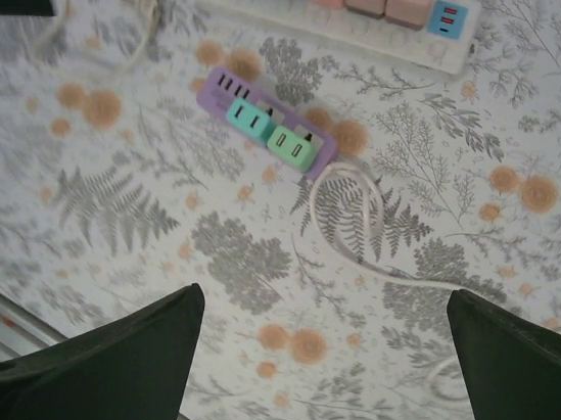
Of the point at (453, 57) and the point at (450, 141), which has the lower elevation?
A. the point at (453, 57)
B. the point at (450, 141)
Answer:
B.
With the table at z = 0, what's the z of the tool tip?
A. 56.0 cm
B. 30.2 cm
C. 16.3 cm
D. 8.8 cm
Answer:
B.
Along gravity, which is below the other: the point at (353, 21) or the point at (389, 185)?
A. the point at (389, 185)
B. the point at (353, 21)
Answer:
A.
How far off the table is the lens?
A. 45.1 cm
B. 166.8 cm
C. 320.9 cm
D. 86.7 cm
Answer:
A.
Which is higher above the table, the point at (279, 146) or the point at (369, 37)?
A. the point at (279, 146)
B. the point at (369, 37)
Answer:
A.
